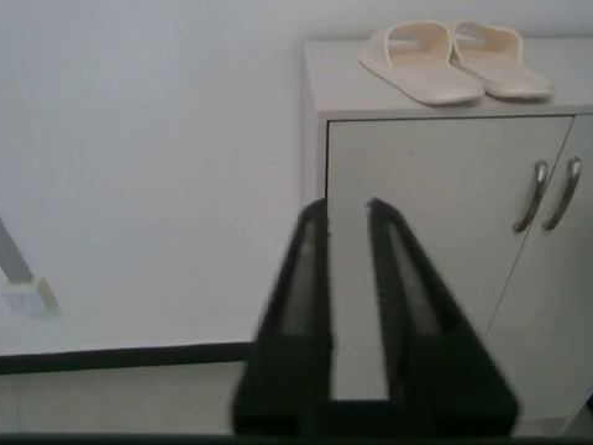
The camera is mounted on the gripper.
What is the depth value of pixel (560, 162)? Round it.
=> 41 cm
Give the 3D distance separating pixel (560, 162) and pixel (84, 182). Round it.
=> 70 cm
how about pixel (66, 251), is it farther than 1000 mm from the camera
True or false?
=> false
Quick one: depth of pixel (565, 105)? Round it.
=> 38 cm
